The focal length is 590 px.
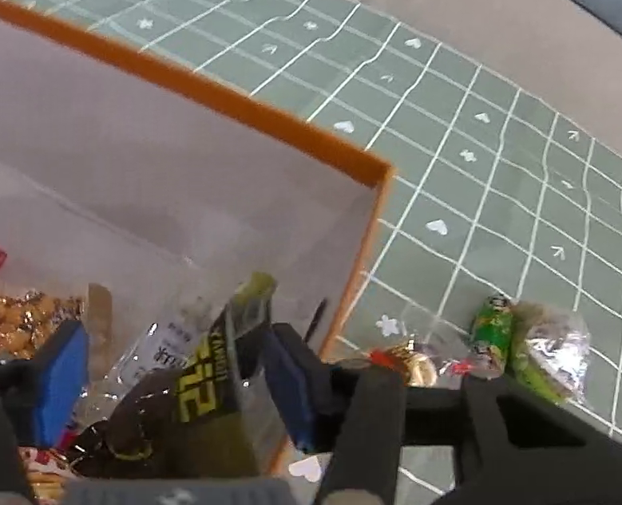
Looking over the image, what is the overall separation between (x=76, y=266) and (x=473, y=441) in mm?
253

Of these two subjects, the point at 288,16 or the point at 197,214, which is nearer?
the point at 197,214

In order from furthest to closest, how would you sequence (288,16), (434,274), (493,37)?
(493,37) → (288,16) → (434,274)

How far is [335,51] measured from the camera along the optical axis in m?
0.515

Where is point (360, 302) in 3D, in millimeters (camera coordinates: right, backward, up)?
(28, -339, -28)

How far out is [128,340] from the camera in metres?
0.274

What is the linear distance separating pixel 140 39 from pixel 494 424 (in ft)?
1.444

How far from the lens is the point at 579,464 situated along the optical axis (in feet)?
0.223

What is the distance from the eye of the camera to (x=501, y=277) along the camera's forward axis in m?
0.389

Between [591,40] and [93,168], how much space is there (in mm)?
724

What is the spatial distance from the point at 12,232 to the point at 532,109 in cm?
48.9

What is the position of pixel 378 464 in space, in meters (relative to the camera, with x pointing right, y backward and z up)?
(0.009, -0.071, -0.026)

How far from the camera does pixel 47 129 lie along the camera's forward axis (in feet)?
0.905

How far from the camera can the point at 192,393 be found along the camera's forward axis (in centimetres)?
16.8

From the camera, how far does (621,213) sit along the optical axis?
49.7 cm

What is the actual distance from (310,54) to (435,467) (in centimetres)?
35.7

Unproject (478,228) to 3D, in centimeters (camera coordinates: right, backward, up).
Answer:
(11.9, -41.3, 1.5)

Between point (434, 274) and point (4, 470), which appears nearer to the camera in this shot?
point (4, 470)

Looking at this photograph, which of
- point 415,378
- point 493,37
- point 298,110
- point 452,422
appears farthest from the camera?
point 493,37

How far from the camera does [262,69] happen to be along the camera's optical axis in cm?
46.3

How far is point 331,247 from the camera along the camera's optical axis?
0.255 meters

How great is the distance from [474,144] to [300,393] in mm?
420

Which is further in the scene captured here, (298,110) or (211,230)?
(298,110)
